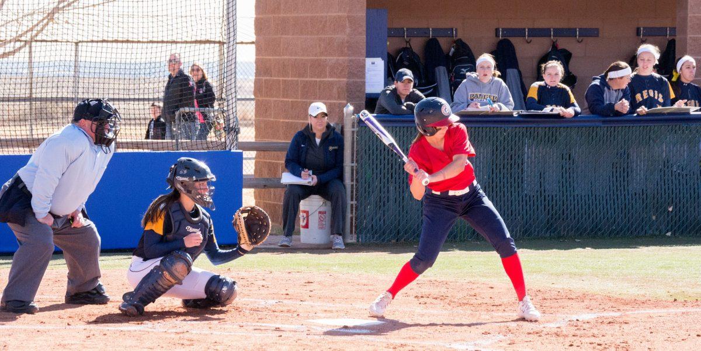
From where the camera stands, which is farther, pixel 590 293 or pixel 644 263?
pixel 644 263

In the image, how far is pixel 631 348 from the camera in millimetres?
10094

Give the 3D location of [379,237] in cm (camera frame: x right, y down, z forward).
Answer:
(33, 72, 1956)

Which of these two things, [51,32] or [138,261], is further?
[51,32]

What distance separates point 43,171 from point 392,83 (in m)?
11.7

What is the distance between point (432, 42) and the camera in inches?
1028

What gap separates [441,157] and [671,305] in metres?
2.29

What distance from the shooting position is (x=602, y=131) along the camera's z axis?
2023 cm

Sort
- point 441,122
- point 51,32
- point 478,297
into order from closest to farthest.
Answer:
point 441,122 → point 478,297 → point 51,32

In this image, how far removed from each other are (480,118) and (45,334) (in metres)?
9.79

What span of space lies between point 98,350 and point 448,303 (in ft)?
13.0

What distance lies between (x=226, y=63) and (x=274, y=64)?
3158 mm

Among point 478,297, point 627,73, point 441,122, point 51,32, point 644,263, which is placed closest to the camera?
point 441,122

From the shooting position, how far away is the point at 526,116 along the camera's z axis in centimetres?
1983

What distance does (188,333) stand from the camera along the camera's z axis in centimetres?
1070

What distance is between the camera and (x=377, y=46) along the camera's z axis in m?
22.0

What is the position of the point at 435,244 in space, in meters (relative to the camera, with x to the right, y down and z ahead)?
(0.59, 0.48, 11.69)

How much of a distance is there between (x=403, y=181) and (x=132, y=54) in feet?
14.3

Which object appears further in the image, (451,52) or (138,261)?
(451,52)

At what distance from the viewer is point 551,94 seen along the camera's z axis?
20437 millimetres

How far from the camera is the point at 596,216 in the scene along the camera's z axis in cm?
2022

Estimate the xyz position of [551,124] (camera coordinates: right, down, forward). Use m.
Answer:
(2.36, -0.60, 19.97)

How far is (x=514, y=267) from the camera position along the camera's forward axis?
11.7 metres
